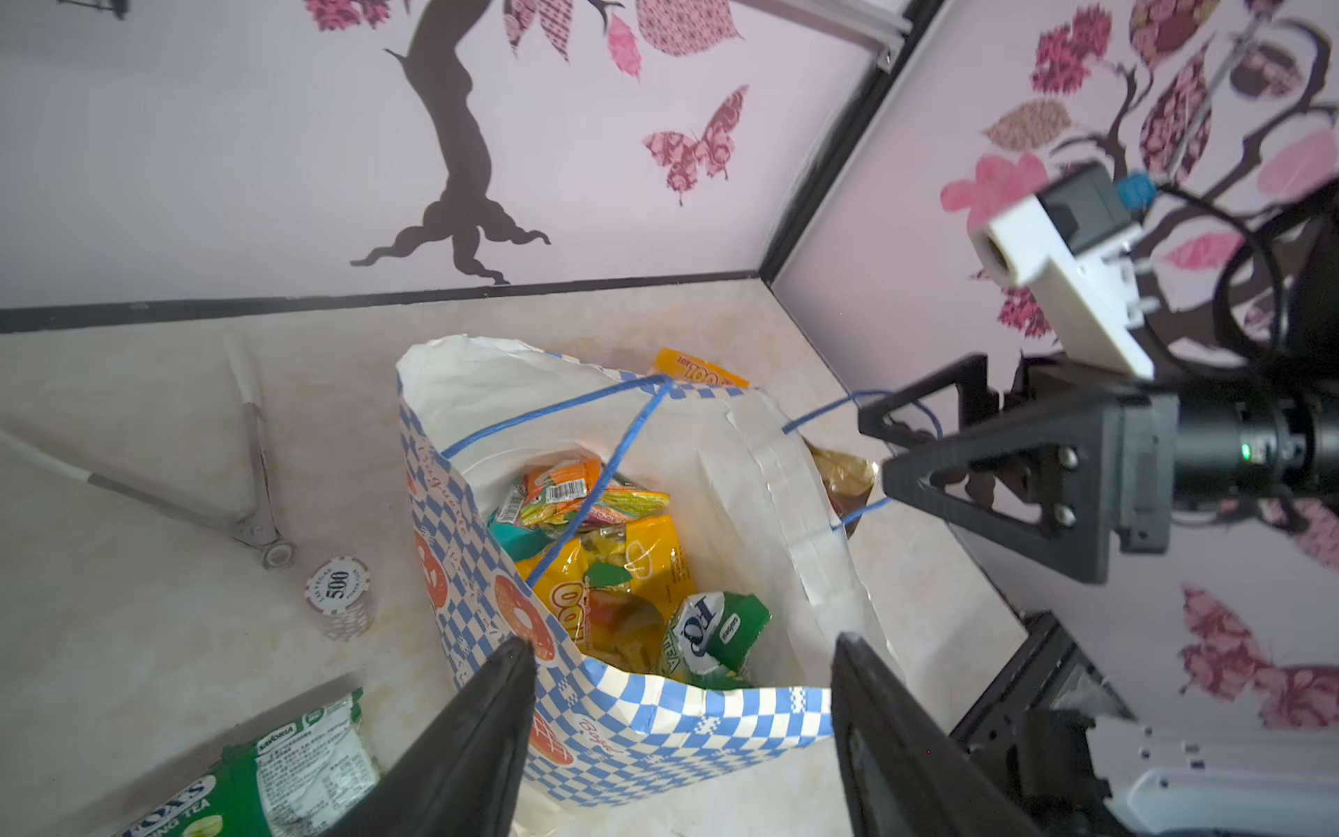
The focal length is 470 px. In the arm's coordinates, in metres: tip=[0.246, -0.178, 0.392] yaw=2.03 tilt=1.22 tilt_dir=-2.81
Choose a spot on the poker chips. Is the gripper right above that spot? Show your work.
Poker chips: at (339, 594)
Spot straight below the gripper: (511, 805)
Gap right in the image: about -0.152 m
Gap up in the image: about 0.108 m
Image right, in the arm's axes = (cos(yaw), sin(yaw)) = (cos(2.03), sin(2.03)) = (-0.443, 0.896)
Image up, in the arm's axes = (-sin(yaw), cos(yaw)) = (-0.896, -0.443)
Move = gap right * image right + gap up * image up = -0.152 * (-0.443, 0.896) + 0.108 * (-0.896, -0.443) = (-0.029, -0.184) m
Goal = tip + move = (0.246, -0.178) + (-0.029, -0.184) = (0.217, -0.362) m
Length of the move = sqrt((-0.029)^2 + (-0.184)^2) = 0.186 m
Lined up (within 0.02 m)? 0.186 >= 0.02, so no
